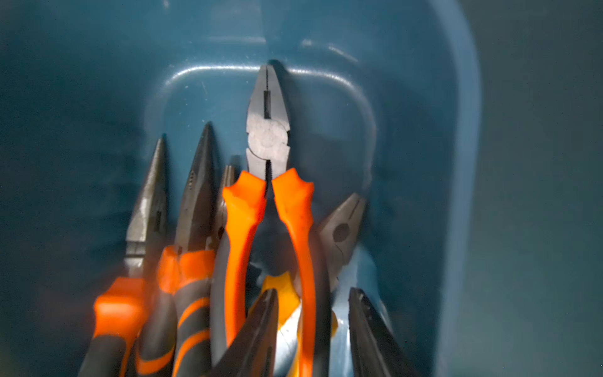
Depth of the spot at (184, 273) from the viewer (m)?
Approximately 0.099 metres.
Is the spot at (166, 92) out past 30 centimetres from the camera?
No.
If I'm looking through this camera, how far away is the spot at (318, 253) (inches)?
Approximately 3.7 inches.
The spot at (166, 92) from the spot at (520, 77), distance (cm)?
Approximately 20.6 centimetres.
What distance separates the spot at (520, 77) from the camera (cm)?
Approximately 12.3 centimetres.
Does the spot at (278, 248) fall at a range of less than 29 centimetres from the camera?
Yes.
